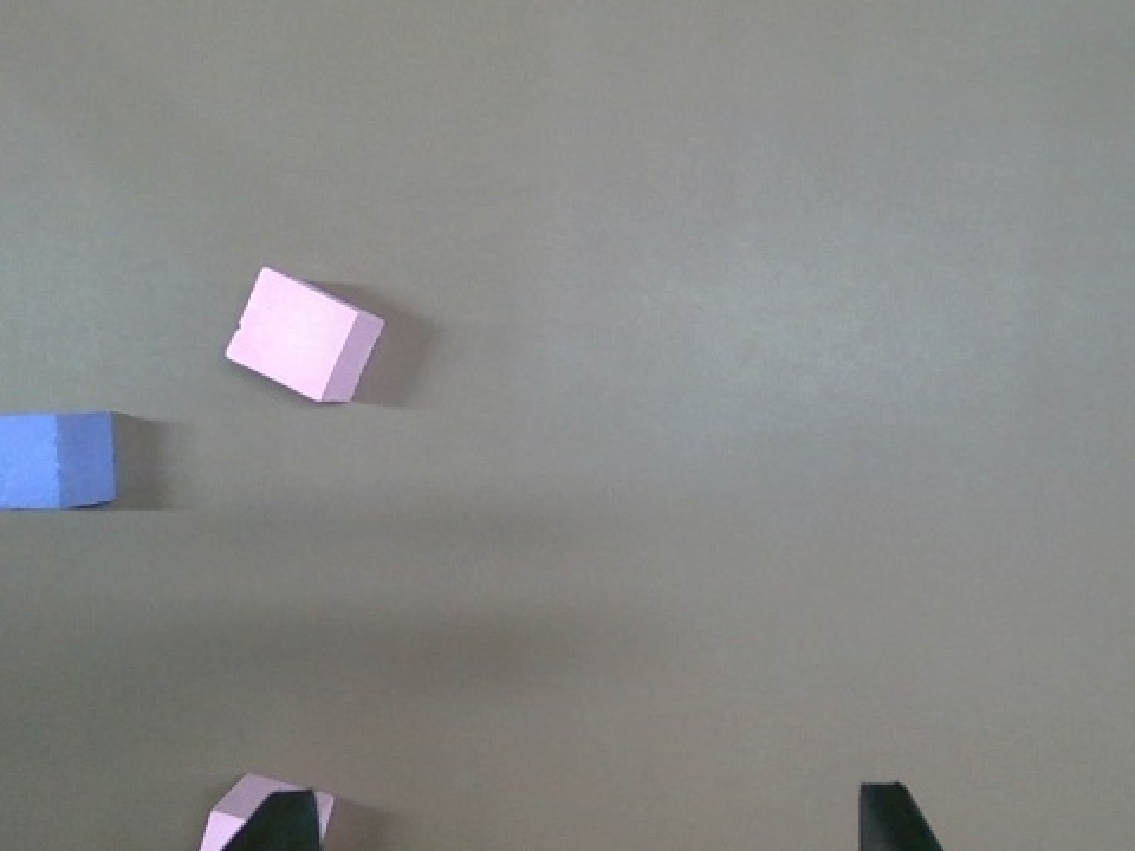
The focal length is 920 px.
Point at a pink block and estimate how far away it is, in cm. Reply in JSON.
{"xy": [308, 341], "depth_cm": 54.2}
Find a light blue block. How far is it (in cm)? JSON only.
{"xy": [20, 459], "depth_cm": 54.3}
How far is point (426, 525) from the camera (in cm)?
61.5
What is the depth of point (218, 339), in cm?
60.3
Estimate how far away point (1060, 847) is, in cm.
63.8
